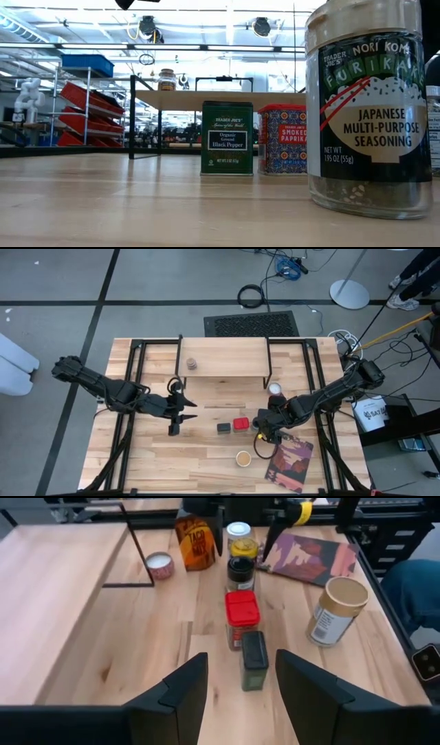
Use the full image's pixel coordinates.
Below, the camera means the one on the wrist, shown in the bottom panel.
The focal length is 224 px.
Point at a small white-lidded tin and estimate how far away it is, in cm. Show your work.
Pixel: (159, 564)
Edges: (149, 569), (173, 560)
Apparent span = √((173 − 149)² + (569 − 560)²) = 26 px
Physical span ≈ 5.4 cm
Depth = focal length × physical span ÷ apparent span = 224 × 5.4 ÷ 26 = 46.5 cm
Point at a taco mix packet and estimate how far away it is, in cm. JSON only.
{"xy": [194, 542], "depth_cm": 46.1}
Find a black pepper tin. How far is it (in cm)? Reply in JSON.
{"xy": [254, 659], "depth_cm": 28.4}
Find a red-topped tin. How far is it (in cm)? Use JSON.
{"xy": [242, 618], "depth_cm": 32.3}
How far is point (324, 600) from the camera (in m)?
0.315
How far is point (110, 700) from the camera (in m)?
0.342
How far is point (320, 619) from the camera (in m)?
0.338
